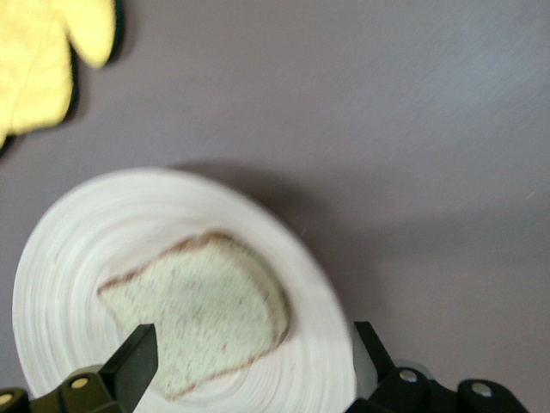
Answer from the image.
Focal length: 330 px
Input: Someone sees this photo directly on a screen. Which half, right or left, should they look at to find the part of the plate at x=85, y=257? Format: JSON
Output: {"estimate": "left"}
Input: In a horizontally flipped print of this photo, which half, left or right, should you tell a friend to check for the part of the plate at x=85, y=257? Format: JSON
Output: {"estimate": "right"}
